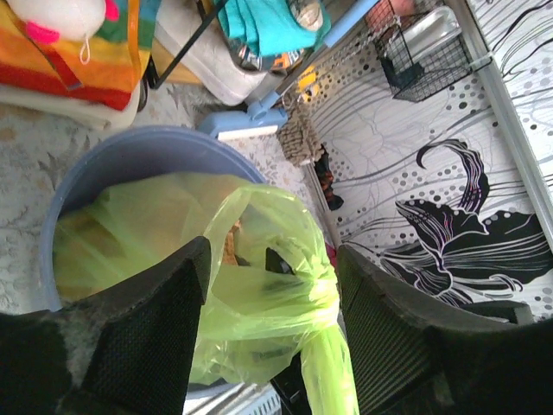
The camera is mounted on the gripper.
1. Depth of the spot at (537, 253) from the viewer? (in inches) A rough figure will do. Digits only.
26
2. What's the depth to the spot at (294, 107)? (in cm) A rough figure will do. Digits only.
85
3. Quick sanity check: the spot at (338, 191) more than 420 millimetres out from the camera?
Yes
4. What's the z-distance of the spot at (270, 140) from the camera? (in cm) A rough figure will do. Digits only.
85
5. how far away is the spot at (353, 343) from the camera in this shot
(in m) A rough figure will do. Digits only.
0.11
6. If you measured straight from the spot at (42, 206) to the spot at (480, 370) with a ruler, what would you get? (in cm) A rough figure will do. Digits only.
56
